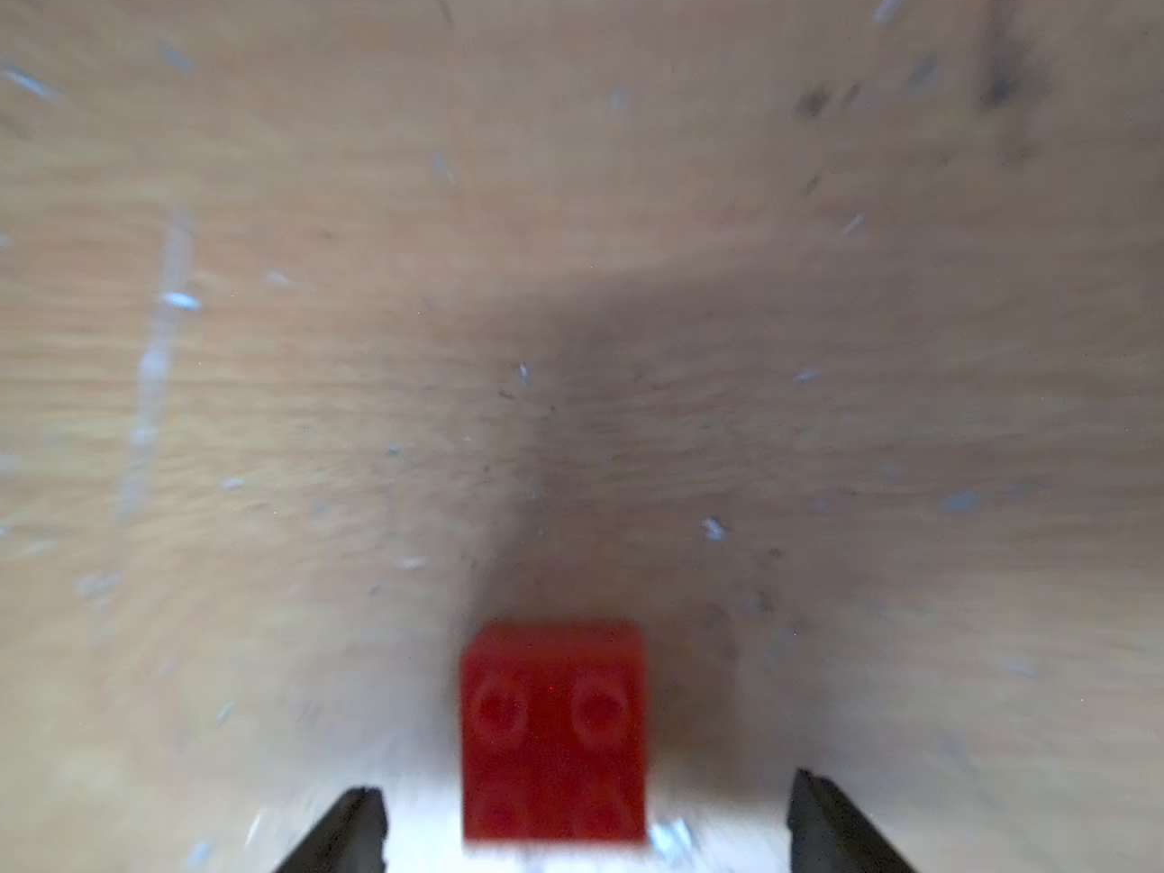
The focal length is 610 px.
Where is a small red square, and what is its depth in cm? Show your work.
Pixel: (554, 731)
Opposite edges: (460, 734), (647, 734)
Size in pixels = 647 - 460 = 187 px
Physical size ≈ 3.1 cm
Distance from the camera = focal length × physical size / size in pixels = 610 × 3.1 / 187 = 10.1 cm
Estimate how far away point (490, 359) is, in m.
0.121
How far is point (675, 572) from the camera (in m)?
0.119
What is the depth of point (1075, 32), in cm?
11.6
